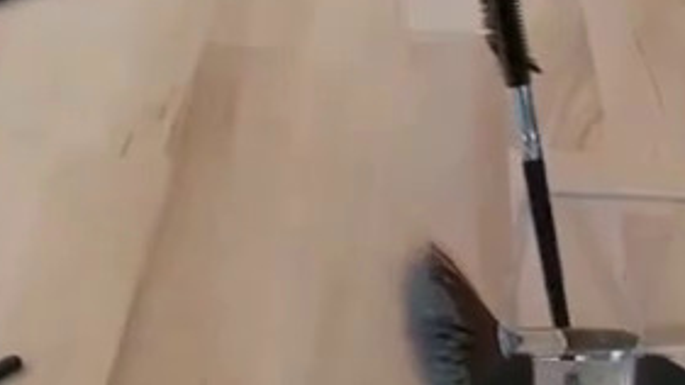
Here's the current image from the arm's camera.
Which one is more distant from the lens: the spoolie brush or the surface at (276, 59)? The surface at (276, 59) is the more distant one.
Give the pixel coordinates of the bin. I don't see any bin in this image.
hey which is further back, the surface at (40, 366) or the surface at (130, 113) The surface at (130, 113) is the farther one.
